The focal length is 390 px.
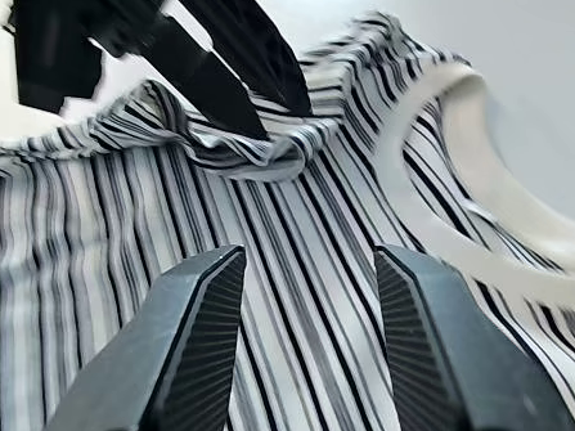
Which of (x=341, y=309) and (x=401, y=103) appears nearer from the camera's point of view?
(x=341, y=309)

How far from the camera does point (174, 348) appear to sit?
0.209 ft

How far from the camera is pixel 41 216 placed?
0.21 meters

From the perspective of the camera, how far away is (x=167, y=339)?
65 millimetres

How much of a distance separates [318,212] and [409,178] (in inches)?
2.01

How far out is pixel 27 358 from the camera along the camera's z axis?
0.18 metres

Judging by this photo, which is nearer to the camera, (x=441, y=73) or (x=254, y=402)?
(x=254, y=402)

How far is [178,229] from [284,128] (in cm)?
7.9

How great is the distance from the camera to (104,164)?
228 millimetres

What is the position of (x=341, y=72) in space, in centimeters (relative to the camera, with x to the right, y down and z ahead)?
(3.2, -8.2, 22.8)

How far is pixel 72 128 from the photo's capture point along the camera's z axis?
243mm

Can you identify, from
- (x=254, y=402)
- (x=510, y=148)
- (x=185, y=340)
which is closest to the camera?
(x=185, y=340)

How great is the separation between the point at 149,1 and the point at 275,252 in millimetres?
113

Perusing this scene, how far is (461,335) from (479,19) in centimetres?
26.6

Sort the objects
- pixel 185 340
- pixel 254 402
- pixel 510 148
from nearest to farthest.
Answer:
pixel 185 340
pixel 254 402
pixel 510 148

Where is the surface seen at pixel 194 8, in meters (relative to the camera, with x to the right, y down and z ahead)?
(-0.037, -0.083, 0.163)

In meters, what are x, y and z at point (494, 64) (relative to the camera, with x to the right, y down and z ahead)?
(0.127, -0.092, 0.235)

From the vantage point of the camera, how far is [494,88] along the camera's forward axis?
22.5 cm

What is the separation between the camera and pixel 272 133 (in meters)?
0.21

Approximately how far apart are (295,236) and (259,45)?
0.09m

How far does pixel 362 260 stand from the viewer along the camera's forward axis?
179mm

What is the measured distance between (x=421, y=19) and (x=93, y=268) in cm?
25.2

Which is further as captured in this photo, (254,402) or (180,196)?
(180,196)
